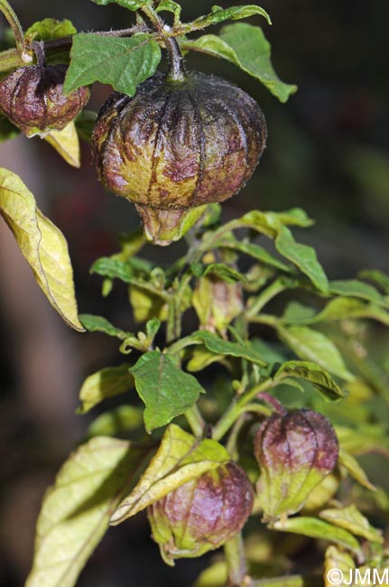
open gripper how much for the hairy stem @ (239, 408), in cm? 0.3 centimeters
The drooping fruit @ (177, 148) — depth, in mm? 239 millimeters
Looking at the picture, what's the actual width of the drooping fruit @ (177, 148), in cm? 3.3 centimeters
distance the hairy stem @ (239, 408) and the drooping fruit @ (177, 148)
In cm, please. 6.1 centimeters
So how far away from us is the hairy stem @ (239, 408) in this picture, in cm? 27.0 centimeters
